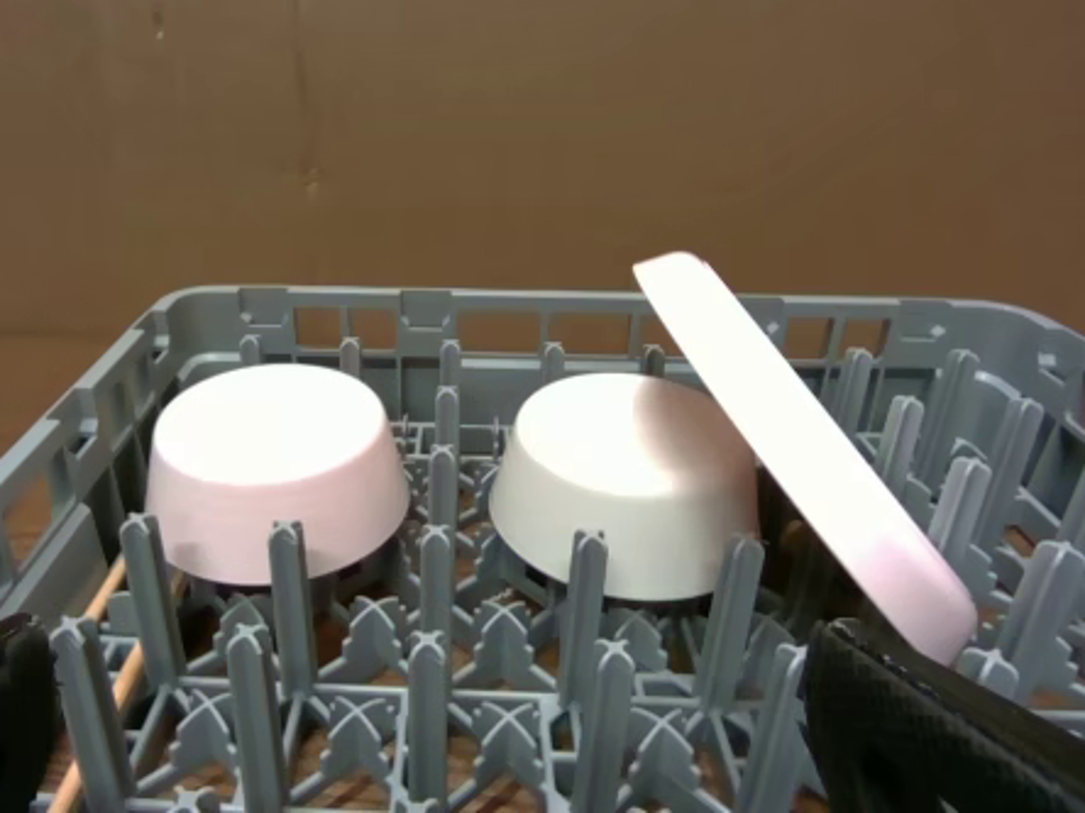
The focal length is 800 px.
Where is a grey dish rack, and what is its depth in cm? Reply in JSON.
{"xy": [499, 679], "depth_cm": 32.8}
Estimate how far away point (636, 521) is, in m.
0.302
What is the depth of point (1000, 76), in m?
0.543
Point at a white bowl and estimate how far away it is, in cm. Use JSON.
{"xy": [629, 467], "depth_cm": 30.8}
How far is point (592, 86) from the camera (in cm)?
56.0
